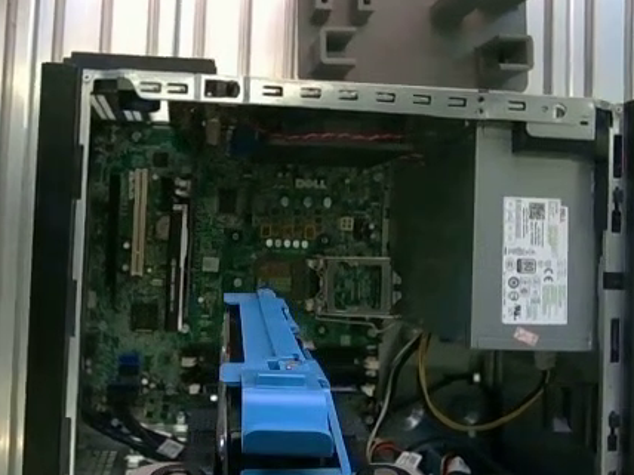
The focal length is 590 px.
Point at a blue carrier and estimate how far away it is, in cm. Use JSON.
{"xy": [280, 418], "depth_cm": 12.8}
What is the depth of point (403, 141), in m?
0.356
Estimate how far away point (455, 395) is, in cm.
50.6
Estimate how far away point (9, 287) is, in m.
0.486
